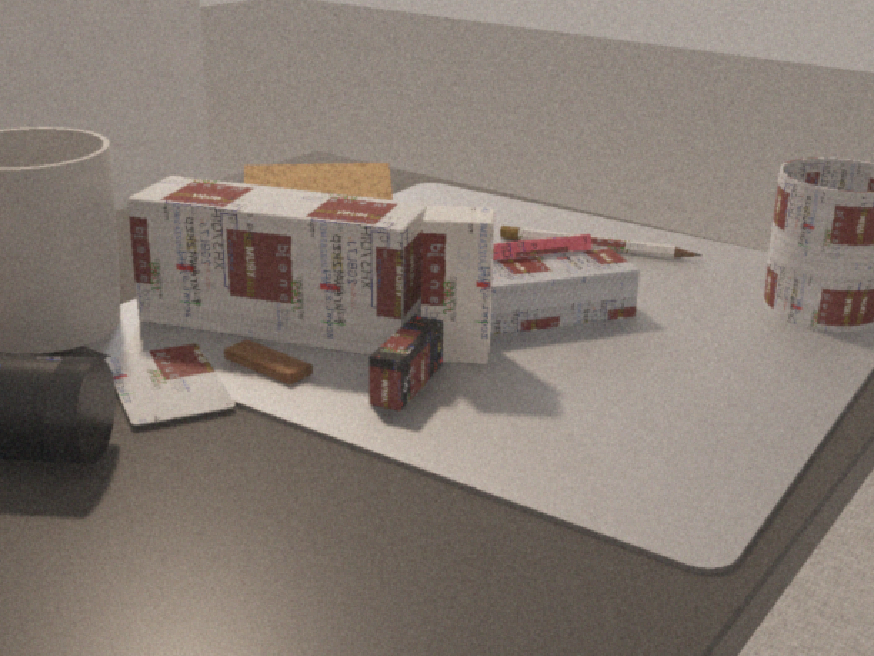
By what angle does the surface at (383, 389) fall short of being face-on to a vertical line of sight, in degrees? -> 90
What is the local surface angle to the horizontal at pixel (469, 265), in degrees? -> 90
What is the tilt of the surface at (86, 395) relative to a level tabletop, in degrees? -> 89
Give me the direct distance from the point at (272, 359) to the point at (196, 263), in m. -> 0.08
